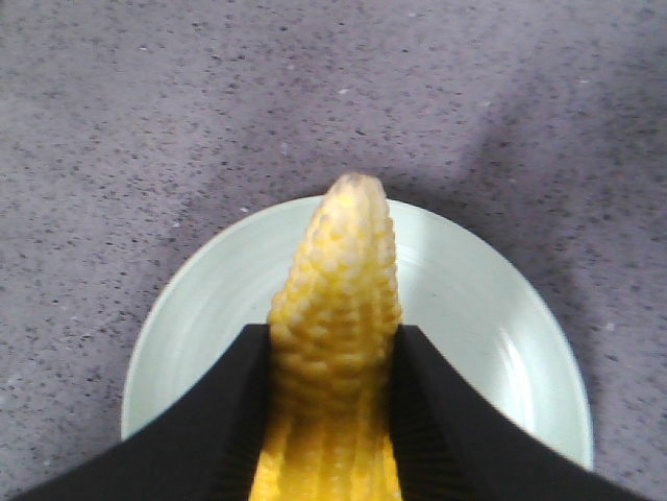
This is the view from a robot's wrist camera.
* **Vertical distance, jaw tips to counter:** 12.1 centimeters
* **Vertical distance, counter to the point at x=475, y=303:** 1.8 centimeters
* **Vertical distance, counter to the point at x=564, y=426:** 2.8 centimeters
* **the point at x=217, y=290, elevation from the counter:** 1.9 centimeters
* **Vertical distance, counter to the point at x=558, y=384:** 2.9 centimeters
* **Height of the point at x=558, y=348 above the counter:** 3.0 centimeters
